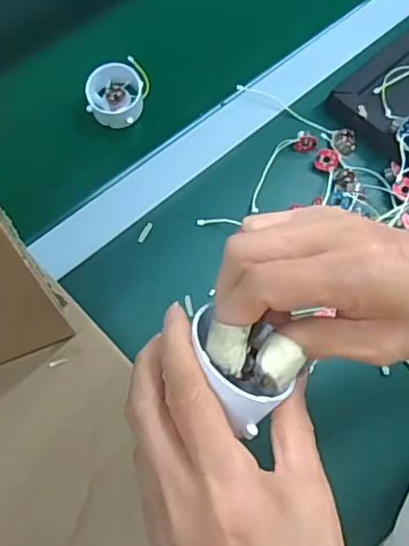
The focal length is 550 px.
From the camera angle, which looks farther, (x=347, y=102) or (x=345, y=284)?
(x=347, y=102)

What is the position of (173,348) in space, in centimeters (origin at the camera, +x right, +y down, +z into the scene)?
(-1.3, 3.0, 22.5)

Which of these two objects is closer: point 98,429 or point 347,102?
point 98,429

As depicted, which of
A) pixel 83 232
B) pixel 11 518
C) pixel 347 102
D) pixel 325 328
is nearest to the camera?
pixel 325 328

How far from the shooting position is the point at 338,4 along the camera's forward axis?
68.4 centimetres

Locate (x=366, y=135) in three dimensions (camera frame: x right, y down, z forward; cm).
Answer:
(14.8, -12.8, 51.8)

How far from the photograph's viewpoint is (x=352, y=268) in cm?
21.3

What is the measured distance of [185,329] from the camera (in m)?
0.233

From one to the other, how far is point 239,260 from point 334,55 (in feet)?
1.776

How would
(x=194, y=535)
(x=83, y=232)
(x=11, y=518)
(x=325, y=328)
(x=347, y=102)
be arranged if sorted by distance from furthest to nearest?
(x=347, y=102), (x=83, y=232), (x=11, y=518), (x=325, y=328), (x=194, y=535)

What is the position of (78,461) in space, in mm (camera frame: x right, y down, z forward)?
(-85, 125, 374)

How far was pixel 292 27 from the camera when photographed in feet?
2.272

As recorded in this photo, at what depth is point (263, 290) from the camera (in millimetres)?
214

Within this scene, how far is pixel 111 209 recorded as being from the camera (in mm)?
475

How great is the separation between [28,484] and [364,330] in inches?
10.05

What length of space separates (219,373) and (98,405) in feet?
0.595

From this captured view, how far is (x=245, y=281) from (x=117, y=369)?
0.626ft

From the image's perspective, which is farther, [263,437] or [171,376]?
[263,437]

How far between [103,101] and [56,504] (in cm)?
34.6

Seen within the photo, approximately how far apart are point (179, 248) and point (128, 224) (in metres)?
0.048

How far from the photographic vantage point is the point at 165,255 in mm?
468

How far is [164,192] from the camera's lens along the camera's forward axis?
48.9 centimetres

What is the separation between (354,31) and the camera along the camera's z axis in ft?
2.168
